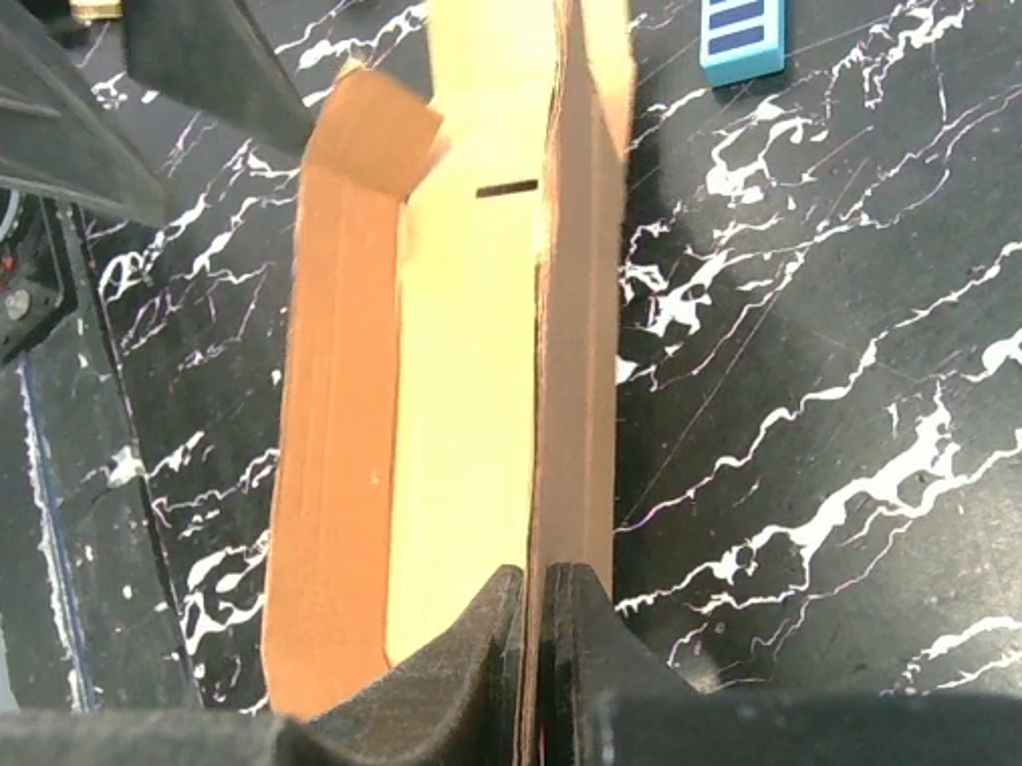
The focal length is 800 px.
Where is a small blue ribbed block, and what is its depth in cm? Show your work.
Pixel: (740, 31)
Endpoints: (700, 43), (783, 43)
Span in pixels = 783 − 700 = 83 px
Actual span ≈ 3.1 cm
Distance = focal length × actual span ÷ span in pixels = 800 × 3.1 ÷ 83 = 29.9 cm
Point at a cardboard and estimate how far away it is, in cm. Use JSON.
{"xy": [454, 337], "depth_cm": 31.9}
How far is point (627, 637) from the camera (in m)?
0.103
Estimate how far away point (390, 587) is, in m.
0.318
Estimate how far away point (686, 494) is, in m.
0.280
